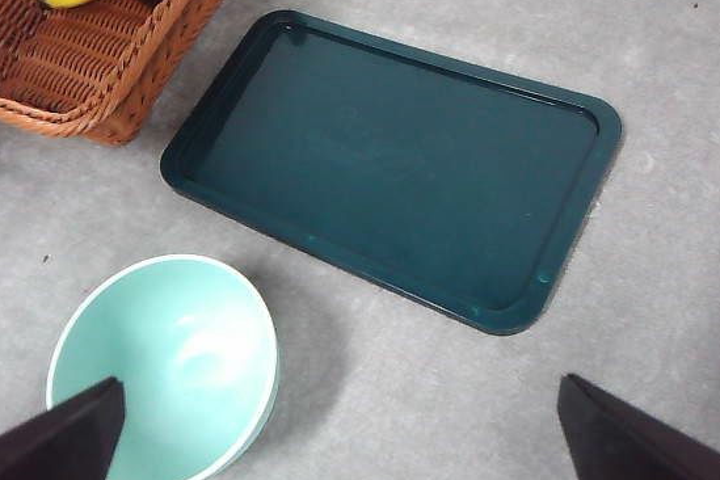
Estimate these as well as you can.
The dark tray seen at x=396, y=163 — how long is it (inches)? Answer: 10.6
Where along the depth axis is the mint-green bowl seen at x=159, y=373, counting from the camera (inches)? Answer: 13.5
